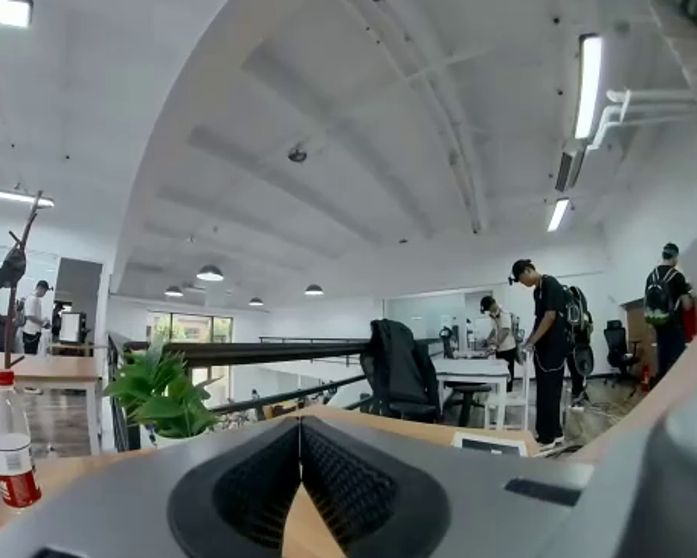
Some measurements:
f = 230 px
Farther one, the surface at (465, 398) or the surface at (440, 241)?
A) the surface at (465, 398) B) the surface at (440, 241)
B
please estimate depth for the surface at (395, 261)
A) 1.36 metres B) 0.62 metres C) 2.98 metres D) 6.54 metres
D
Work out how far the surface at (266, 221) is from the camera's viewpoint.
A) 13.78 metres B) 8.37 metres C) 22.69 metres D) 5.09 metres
D
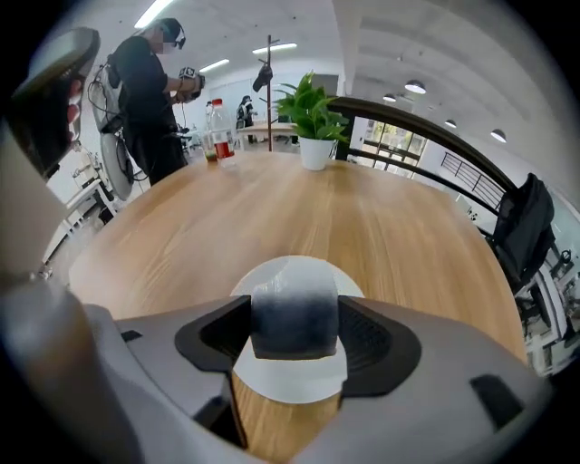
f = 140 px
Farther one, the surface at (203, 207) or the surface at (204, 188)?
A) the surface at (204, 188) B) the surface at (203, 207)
A
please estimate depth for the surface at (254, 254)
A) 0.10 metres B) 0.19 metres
B
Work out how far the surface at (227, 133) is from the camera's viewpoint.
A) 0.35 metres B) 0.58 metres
A
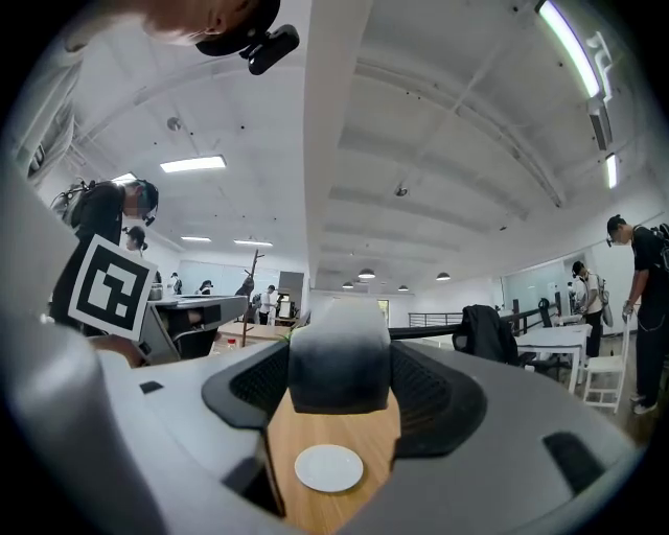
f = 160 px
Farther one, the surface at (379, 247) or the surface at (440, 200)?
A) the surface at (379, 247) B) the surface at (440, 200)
A
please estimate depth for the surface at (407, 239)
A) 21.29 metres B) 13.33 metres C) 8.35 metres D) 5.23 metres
D
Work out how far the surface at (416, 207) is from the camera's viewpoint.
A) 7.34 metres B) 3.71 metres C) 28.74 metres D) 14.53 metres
B
